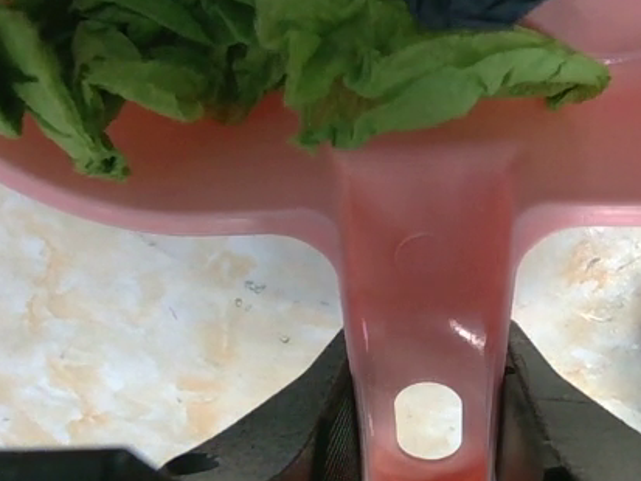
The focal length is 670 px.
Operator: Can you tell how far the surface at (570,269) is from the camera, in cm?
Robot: about 14.1 cm
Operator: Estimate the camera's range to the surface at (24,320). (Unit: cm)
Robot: about 16.8 cm
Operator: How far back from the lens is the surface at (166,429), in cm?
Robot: about 19.7 cm
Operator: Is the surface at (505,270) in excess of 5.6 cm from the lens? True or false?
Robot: true
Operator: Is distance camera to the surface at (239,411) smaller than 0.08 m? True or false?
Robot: false
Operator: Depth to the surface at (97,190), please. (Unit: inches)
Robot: about 3.9 in
